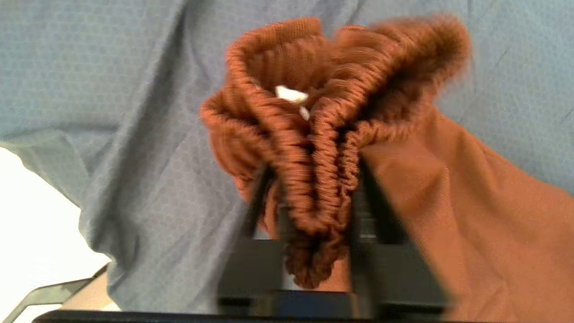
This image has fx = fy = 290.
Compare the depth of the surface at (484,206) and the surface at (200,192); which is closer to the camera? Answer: The surface at (200,192)
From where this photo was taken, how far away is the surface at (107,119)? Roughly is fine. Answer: ~7 inches
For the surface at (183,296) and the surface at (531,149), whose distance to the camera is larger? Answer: The surface at (531,149)
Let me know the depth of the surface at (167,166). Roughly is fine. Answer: ~8 inches
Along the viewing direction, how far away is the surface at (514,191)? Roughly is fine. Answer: ~9 inches
